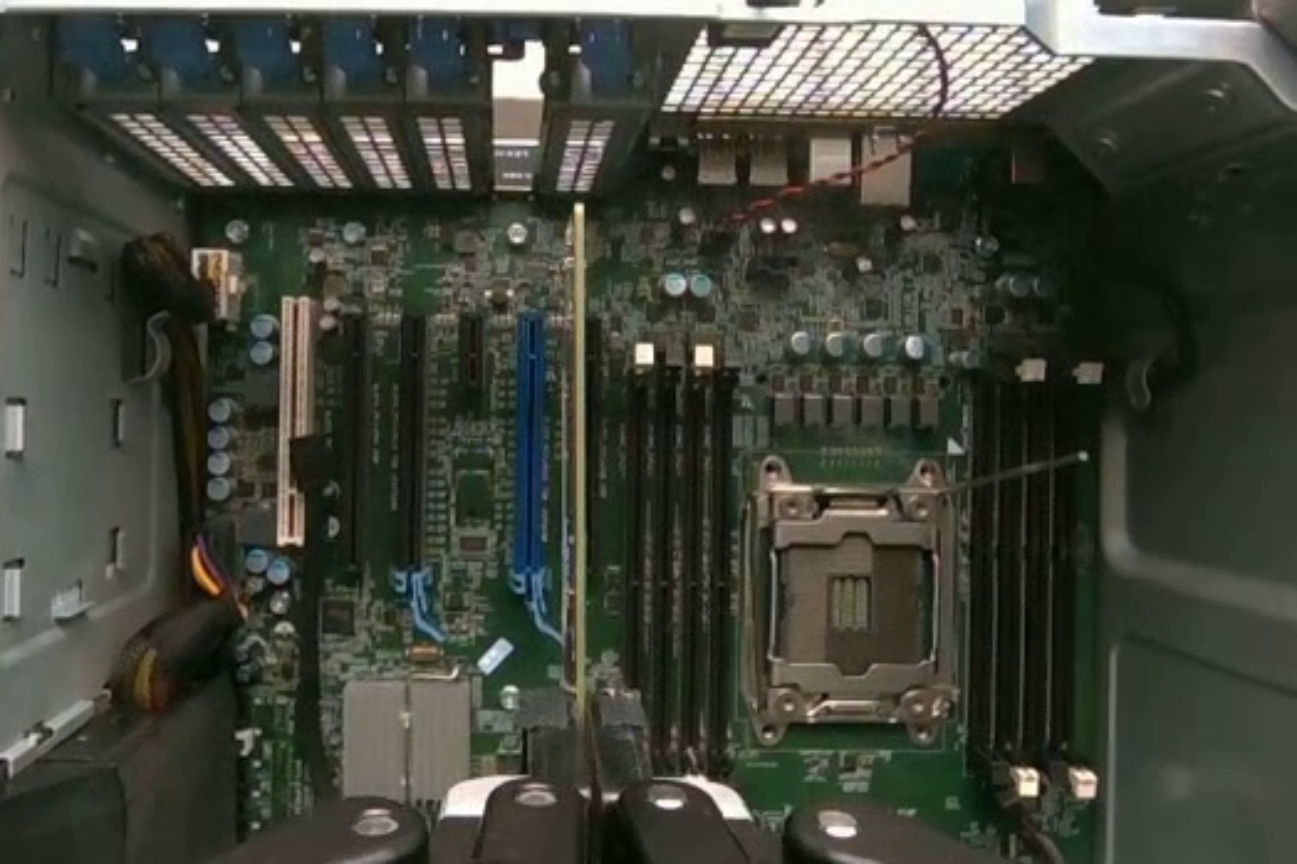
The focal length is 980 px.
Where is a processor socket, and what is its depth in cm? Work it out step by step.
Pixel: (847, 612)
Edges: (848, 488), (848, 721)
Apparent span = 721 − 488 = 233 px
Real span ≈ 8.2 cm
Distance from the camera = focal length × real span ÷ apparent span = 980 × 8.2 ÷ 233 = 34.5 cm
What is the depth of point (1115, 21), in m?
0.218
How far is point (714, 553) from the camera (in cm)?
34.6
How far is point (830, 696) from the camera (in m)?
0.344
